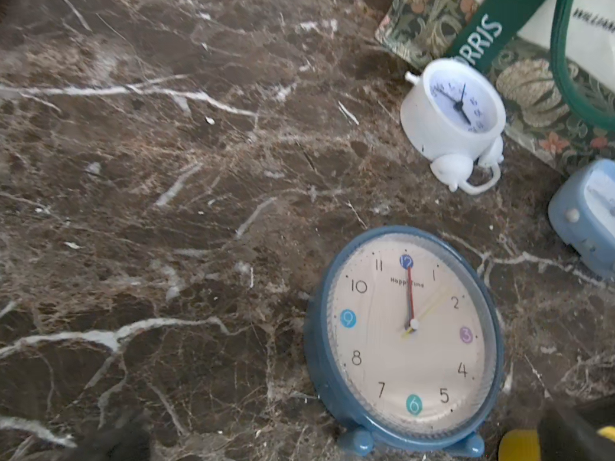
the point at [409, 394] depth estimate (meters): 0.225
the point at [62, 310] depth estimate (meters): 0.228
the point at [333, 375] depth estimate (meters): 0.215
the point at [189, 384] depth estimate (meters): 0.230
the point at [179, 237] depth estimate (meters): 0.261
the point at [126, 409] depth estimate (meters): 0.218
